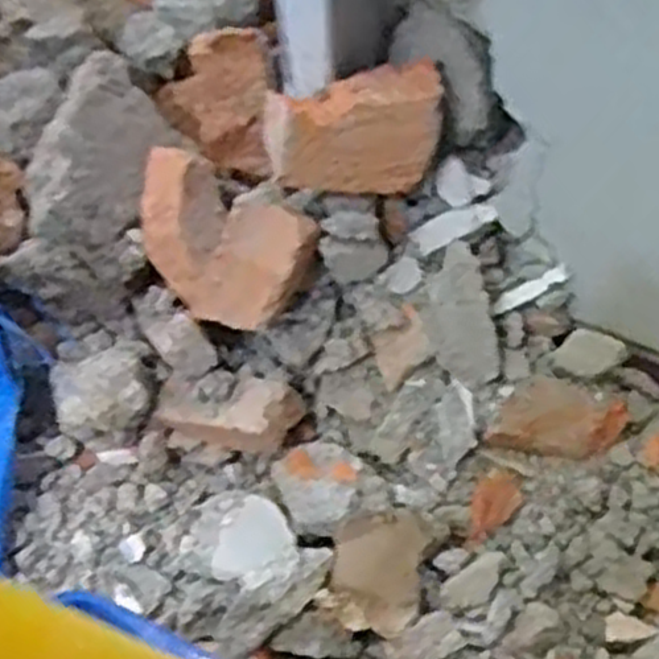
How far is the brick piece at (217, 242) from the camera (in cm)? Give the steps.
Edge pixels: (143, 181), (307, 275)
Actual span ~ 11.5 cm
Span in the image = sqrt((307 - 143)**2 + (275 - 181)**2) = 189 px
Focal length ~ 1010 px
Depth = focal length * actual span / span in the image = 1010 * 11.5 / 189 = 61.5 cm
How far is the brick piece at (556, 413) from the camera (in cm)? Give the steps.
Edge pixels: (499, 406), (624, 430)
Actual span ~ 8.0 cm
Span in the image = sqrt((624 - 499)**2 + (430 - 406)**2) = 127 px
Depth = focal length * actual span / span in the image = 1010 * 8.0 / 127 = 63.6 cm
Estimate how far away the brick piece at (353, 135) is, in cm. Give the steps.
Edge pixels: (262, 129), (442, 129)
Actual span ~ 10.4 cm
Span in the image = 442 - 262 = 180 px
Depth = focal length * actual span / span in the image = 1010 * 10.4 / 180 = 58.4 cm
